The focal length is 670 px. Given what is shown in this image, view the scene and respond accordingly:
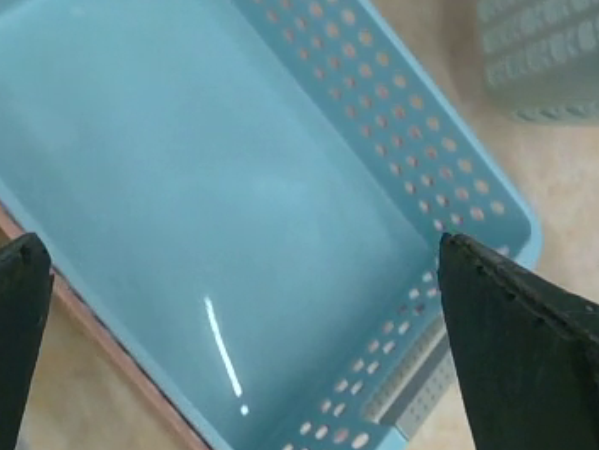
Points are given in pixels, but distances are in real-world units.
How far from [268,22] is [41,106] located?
5.65 inches

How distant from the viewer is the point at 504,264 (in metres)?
0.13

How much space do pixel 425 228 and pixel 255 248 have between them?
0.365 ft

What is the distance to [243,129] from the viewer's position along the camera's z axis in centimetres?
39.2

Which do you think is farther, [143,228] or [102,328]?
[143,228]

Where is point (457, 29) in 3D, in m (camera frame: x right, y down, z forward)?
(0.128, -0.159, 0.539)

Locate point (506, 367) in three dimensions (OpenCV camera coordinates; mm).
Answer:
(34, 23, 115)

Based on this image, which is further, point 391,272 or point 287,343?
point 391,272

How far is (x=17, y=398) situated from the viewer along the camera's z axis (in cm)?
12.8

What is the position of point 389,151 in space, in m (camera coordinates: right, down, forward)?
(0.053, -0.044, 0.400)

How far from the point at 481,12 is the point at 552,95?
0.264 feet

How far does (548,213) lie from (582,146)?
3.10 inches

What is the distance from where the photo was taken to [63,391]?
0.35 meters

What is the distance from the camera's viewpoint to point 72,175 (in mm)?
338

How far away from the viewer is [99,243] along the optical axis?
0.34 meters

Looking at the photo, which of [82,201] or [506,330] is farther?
[82,201]

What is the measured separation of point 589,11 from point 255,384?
0.27m

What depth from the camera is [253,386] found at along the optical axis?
36.6 centimetres

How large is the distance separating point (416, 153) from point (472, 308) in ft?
0.87

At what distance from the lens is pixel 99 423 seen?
1.170 feet

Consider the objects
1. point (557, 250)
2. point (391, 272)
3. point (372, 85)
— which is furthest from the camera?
point (557, 250)

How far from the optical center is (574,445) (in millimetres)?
93

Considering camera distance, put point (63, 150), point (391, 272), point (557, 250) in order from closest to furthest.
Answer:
1. point (63, 150)
2. point (391, 272)
3. point (557, 250)
